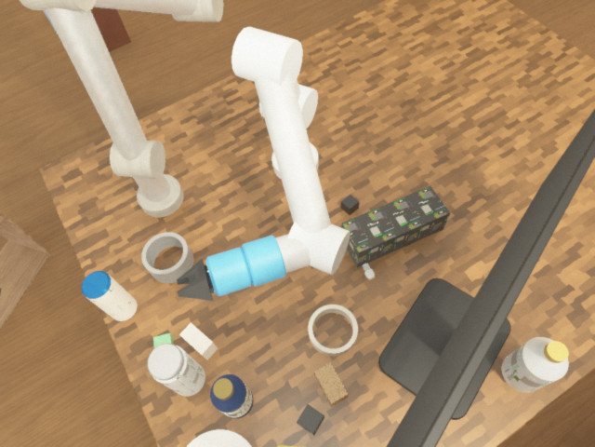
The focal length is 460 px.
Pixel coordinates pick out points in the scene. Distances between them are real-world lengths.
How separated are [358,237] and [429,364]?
26.3 centimetres

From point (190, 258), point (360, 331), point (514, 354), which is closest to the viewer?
point (514, 354)

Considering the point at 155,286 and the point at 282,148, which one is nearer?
the point at 282,148

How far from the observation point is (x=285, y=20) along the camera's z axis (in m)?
2.380

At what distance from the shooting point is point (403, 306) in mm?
890

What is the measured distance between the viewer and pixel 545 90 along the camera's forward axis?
1.136m

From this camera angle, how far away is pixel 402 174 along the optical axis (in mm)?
1041

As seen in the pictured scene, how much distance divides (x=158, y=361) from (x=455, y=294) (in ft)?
1.807

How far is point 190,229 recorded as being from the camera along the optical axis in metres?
1.006

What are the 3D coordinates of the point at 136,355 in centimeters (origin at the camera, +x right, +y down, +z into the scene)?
(-30.7, 25.0, 87.7)

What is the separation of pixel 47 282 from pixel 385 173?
1.366 meters

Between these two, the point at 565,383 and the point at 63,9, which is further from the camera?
the point at 565,383

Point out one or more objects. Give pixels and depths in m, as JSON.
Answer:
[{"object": "monitor", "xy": [452, 303], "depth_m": 0.877}, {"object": "can", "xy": [109, 295], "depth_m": 0.815}, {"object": "block", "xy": [350, 205], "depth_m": 0.978}, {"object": "jar", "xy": [176, 370], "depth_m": 0.711}]

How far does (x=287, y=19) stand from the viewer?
7.830 ft

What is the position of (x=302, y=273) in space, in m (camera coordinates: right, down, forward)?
(0.010, 0.101, 0.938)

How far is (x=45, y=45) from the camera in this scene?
7.903ft

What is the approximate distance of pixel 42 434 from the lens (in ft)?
4.806

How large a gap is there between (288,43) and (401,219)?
0.398 metres
